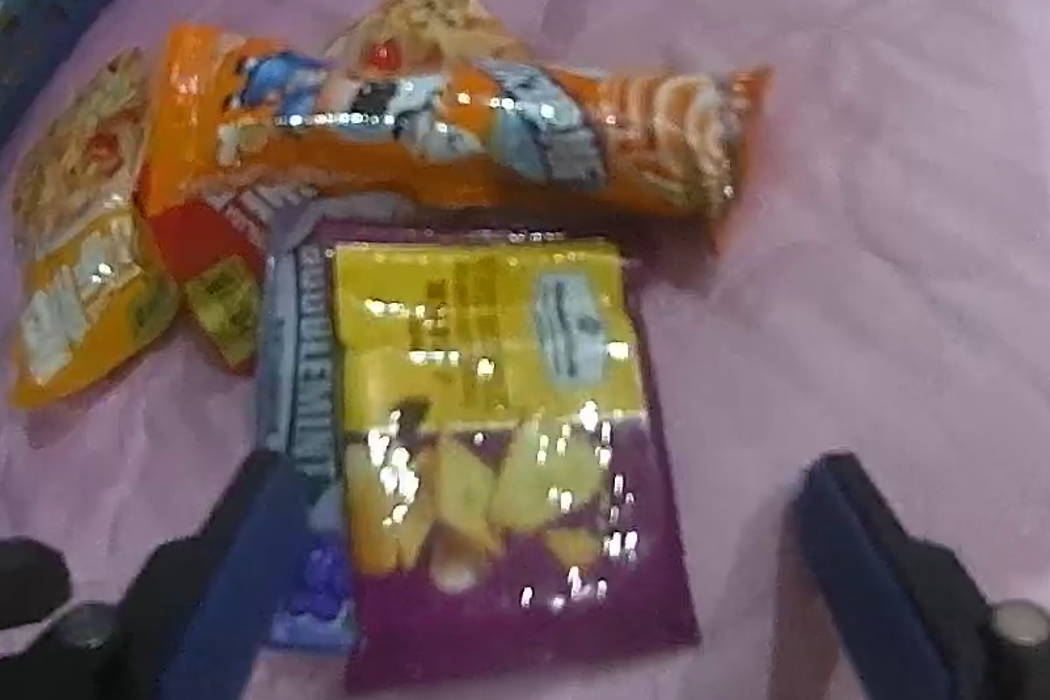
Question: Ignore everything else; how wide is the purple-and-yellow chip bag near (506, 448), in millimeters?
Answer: roughly 54 millimeters

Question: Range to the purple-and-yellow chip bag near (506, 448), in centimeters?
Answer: 12.9 centimeters, roughly.

